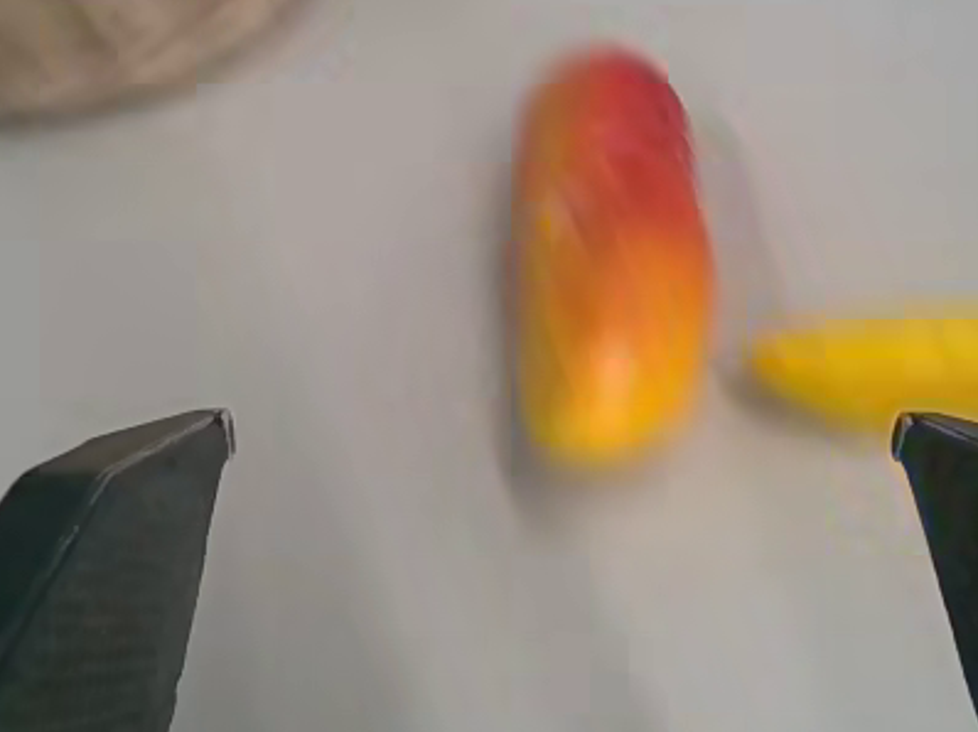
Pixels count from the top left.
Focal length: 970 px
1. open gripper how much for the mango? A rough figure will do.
5 centimeters
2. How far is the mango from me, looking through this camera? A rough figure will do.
21 centimeters
